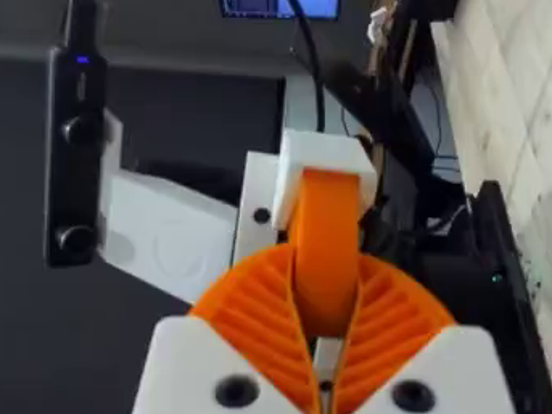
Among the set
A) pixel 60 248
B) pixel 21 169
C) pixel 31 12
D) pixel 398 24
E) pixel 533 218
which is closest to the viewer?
pixel 60 248

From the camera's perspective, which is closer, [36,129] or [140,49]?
[36,129]

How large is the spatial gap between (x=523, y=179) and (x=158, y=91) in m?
3.301

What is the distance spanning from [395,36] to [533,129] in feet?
4.322

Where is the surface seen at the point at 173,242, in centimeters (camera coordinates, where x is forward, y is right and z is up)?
(32.3, -5.6, -1.9)

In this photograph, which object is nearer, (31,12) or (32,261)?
(32,261)

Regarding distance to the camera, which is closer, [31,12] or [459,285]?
[459,285]

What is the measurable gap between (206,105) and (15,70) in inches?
43.68

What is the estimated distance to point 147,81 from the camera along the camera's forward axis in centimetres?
358.2

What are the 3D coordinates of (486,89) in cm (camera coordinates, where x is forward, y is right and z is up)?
(52.3, 18.9, 10.6)

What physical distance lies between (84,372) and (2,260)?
714 mm

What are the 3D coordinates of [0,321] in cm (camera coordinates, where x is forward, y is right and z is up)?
(245.1, -112.1, -46.9)

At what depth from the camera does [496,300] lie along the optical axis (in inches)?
15.70

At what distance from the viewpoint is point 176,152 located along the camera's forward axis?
3.242 meters

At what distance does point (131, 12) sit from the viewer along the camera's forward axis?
324.2 cm

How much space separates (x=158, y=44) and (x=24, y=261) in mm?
1444

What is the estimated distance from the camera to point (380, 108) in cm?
76.9

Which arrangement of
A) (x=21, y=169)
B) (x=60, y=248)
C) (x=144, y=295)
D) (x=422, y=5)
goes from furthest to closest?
(x=21, y=169) > (x=144, y=295) > (x=422, y=5) > (x=60, y=248)

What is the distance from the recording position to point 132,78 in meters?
3.595

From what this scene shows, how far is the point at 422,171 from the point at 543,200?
327mm

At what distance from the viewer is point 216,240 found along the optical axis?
12.22 inches

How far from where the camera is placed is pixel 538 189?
39.5cm

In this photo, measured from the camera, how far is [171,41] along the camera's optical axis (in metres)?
3.357
